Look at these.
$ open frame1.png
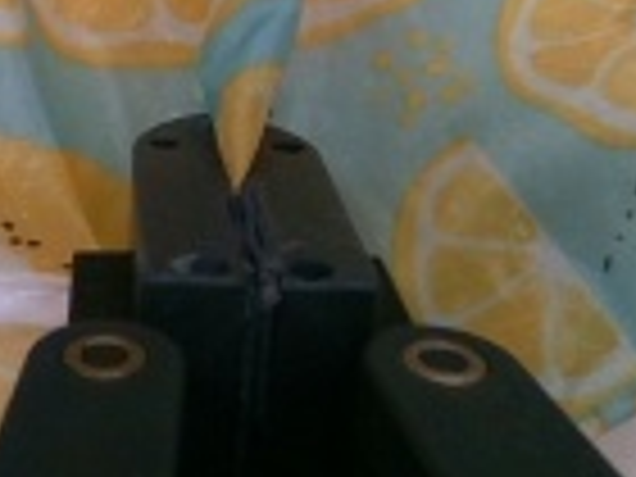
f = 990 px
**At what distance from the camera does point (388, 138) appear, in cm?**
13.4 cm

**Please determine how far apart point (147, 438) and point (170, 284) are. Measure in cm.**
1.7 cm

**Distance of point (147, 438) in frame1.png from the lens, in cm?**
6.5 cm

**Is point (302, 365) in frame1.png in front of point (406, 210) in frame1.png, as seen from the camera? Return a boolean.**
True

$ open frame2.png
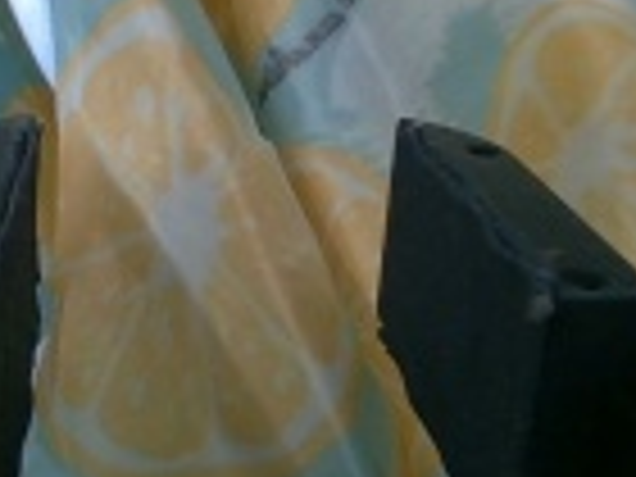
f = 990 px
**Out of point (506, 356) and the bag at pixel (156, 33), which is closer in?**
Point (506, 356)

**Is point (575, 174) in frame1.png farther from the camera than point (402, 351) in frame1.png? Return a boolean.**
True

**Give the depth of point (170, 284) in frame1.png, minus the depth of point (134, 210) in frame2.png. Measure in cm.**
-3.6 cm

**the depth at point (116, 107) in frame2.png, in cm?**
11.8 cm

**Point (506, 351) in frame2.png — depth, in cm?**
8.0 cm

